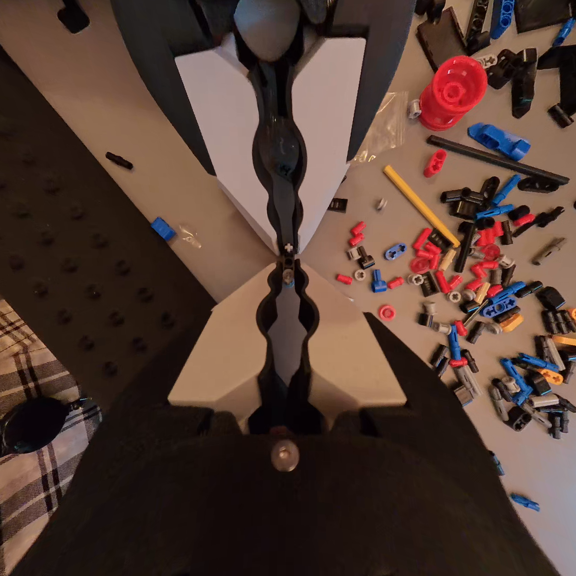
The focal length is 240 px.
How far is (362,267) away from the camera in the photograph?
0.16m

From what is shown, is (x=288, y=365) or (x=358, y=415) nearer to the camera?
(x=358, y=415)

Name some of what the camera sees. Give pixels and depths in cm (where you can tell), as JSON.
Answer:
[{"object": "clear bag", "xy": [383, 124]}, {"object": "grey-and-blue pin", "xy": [288, 277], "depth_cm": 15.2}, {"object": "yellow axle", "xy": [421, 205], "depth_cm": 16.0}]

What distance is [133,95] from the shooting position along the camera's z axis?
16.2 centimetres

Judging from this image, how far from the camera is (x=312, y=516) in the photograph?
42mm

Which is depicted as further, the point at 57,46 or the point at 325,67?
the point at 57,46

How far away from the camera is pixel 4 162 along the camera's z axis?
0.481 ft

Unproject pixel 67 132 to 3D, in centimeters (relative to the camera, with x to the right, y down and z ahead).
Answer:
(-14.4, -10.1, 15.7)

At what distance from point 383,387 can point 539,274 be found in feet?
0.59

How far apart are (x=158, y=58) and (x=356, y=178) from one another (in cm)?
12.3

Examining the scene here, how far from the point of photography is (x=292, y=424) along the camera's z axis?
158mm

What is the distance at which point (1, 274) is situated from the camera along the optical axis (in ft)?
0.49

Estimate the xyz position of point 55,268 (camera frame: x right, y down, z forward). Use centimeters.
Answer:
(-14.4, -1.2, 14.9)

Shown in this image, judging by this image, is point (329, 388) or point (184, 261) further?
point (184, 261)

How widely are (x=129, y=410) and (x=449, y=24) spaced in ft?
0.86

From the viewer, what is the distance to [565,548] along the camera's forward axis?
0.17 meters

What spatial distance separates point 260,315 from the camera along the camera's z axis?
93 millimetres

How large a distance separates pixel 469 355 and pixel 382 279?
0.08 metres
